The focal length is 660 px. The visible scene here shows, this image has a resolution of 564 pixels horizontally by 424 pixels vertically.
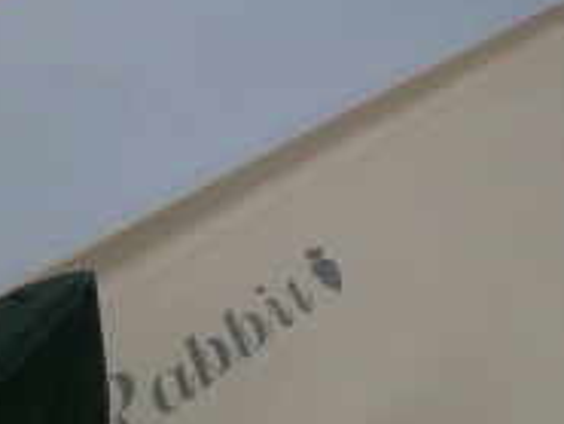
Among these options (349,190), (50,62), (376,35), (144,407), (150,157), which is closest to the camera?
(144,407)

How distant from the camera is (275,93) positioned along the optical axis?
295 mm

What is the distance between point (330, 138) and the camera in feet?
0.83

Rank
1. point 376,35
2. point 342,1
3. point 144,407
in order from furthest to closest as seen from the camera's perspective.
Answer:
point 342,1 > point 376,35 > point 144,407

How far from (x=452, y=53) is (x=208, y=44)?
0.12 m

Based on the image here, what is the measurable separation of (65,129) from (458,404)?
0.615 ft

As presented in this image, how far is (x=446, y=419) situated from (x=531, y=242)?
0.261 ft

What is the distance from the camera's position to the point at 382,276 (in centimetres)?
20.2

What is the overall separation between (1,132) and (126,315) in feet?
0.39

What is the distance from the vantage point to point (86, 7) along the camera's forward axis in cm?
36.6

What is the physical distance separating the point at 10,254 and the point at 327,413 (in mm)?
115

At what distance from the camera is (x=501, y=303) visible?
0.19 m

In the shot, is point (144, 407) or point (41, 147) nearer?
point (144, 407)

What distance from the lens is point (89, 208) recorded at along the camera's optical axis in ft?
0.76

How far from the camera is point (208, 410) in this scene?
0.16 m

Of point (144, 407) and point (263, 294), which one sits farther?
point (263, 294)

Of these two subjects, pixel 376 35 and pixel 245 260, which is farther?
pixel 376 35

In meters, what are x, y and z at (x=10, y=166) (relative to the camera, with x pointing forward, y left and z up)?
(0.251, 0.099, 0.016)

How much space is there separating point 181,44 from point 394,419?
0.23 meters

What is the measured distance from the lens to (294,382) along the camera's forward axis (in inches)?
6.72

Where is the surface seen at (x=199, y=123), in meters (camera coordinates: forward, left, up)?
(0.275, 0.033, 0.035)

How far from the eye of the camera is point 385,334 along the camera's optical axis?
0.18 meters

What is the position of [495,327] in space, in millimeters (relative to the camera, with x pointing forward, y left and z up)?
(184, -61, -33)
